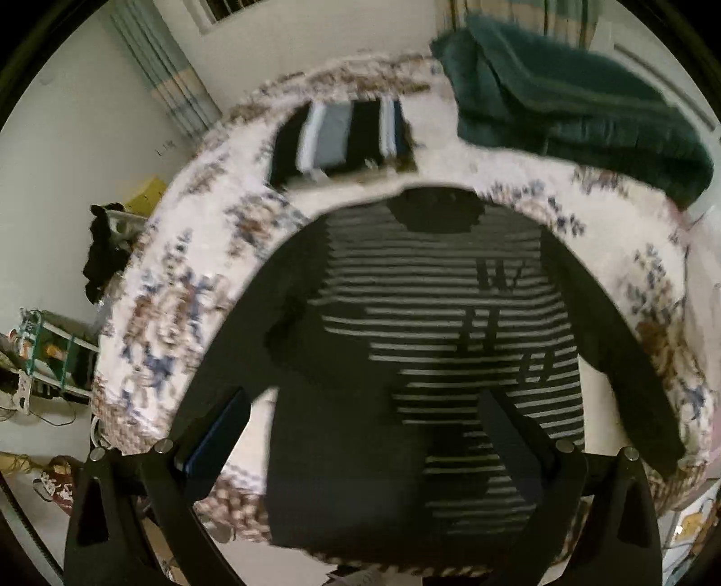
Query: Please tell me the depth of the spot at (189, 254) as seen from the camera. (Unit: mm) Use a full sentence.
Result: The distance from the camera to the spot at (189, 254) is 585 millimeters.
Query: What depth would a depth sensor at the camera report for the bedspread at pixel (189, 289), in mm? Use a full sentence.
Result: The bedspread at pixel (189, 289) lies at roughly 537 millimeters from the camera.
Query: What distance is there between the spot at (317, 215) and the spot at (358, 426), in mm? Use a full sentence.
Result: The vector from the spot at (317, 215) to the spot at (358, 426) has a length of 399 millimeters.
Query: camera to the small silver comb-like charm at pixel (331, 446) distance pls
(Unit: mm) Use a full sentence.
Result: I can't answer that: there isn't a small silver comb-like charm in the photo.
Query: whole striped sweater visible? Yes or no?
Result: Yes
